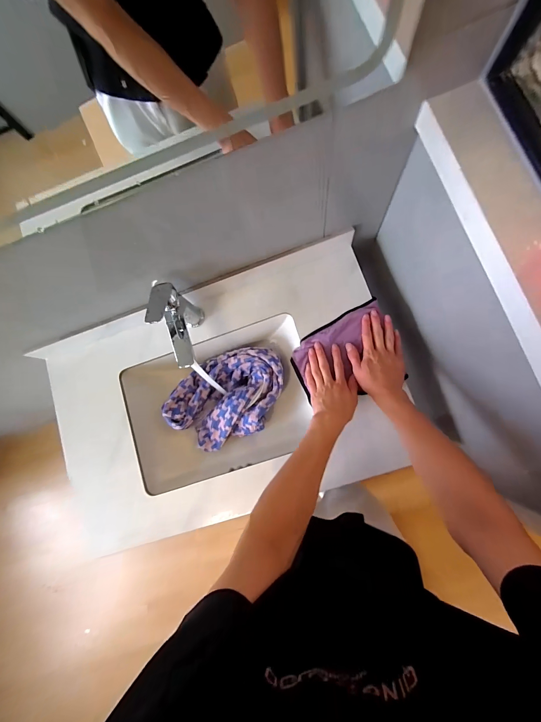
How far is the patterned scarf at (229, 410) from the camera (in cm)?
72.7
